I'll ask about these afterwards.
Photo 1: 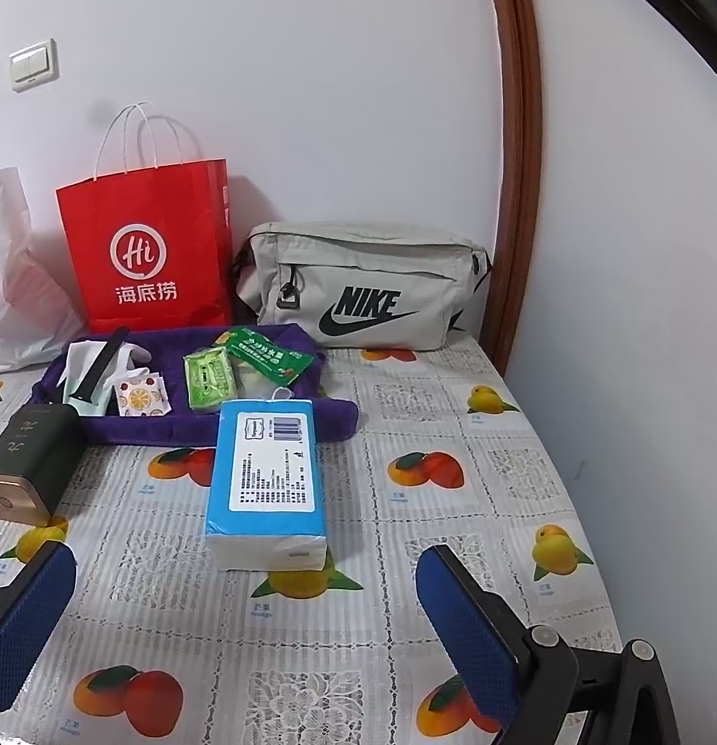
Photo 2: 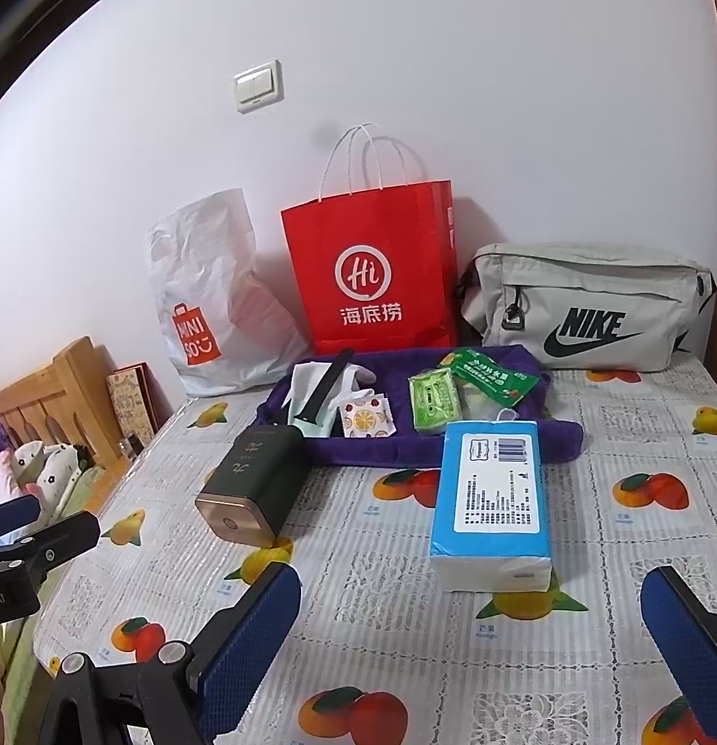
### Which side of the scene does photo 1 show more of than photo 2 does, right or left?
right

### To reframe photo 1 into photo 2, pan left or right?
left

